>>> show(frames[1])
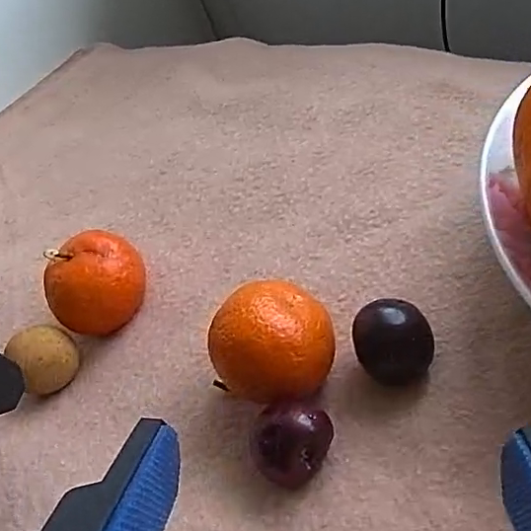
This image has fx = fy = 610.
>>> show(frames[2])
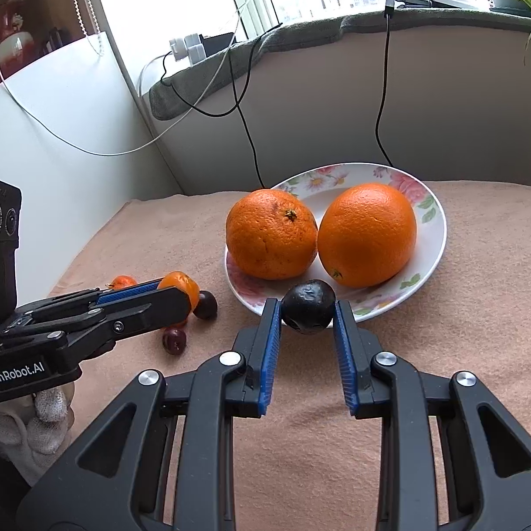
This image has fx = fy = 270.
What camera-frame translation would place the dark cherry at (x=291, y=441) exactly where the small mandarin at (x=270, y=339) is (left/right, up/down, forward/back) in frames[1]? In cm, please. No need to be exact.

left by 1, up by 3, forward by 1

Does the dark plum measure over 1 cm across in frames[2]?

yes

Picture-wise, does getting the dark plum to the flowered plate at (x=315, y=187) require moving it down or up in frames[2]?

up

